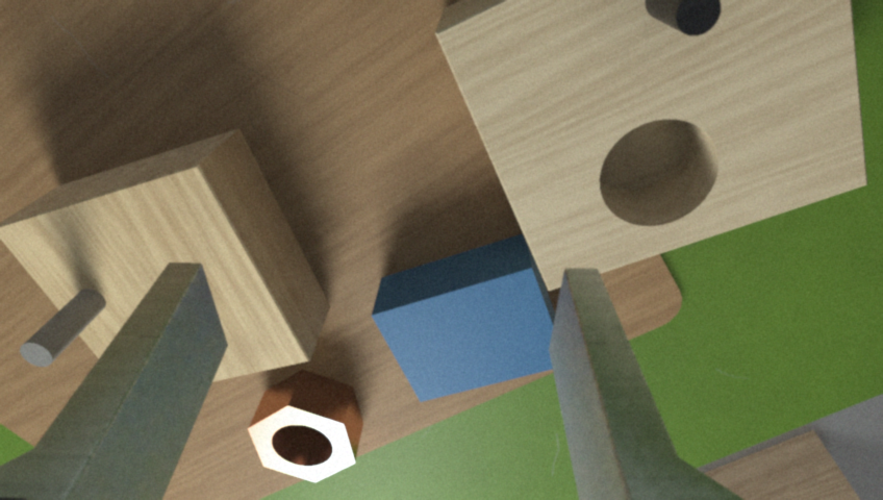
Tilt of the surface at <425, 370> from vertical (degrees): 90
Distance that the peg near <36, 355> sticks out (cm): 2.6
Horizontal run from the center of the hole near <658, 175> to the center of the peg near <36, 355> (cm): 17.0
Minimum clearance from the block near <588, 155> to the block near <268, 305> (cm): 7.3
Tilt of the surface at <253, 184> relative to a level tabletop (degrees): 90
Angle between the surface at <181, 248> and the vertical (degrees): 90
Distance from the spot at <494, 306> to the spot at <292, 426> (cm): 11.7
